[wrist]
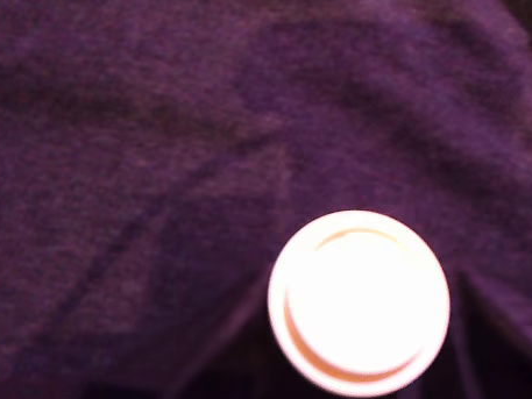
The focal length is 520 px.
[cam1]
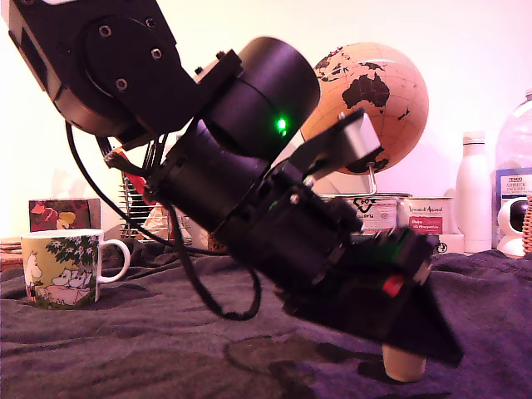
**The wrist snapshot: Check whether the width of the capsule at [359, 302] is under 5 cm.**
yes

